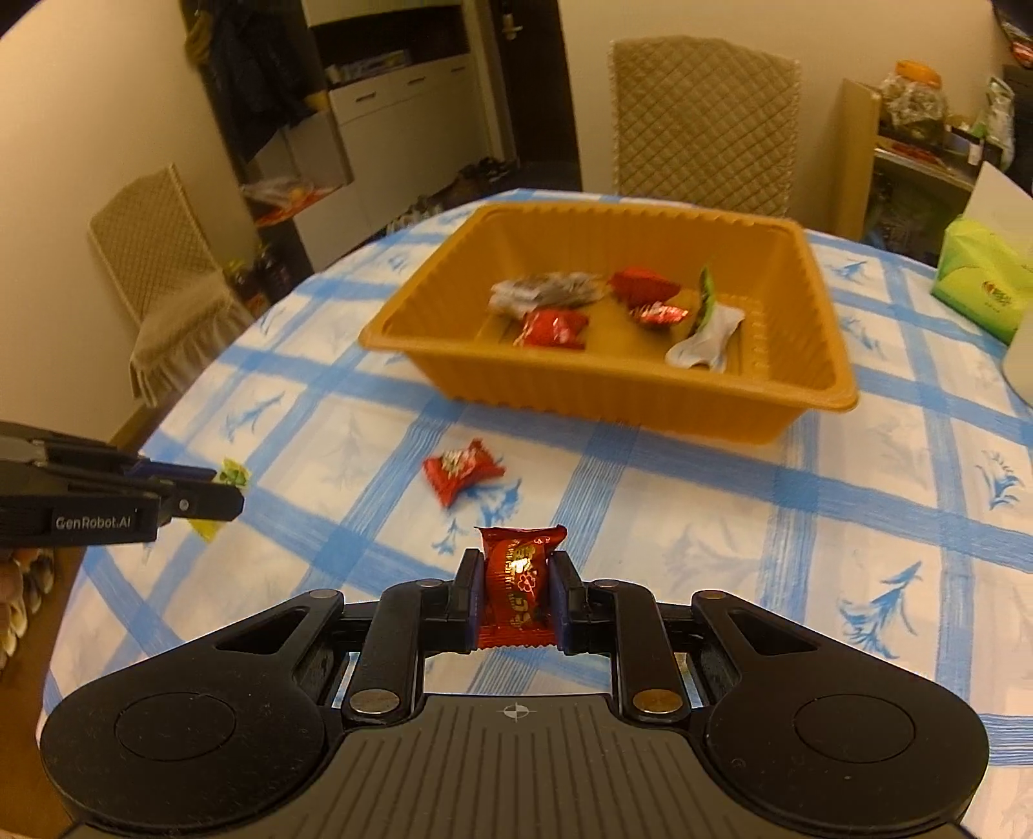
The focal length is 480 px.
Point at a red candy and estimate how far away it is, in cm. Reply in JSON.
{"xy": [457, 470], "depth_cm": 26.3}
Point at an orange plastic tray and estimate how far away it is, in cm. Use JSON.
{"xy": [787, 353], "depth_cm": 27.3}
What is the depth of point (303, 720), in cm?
5.0
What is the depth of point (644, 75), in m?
0.815
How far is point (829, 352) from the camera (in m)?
0.212
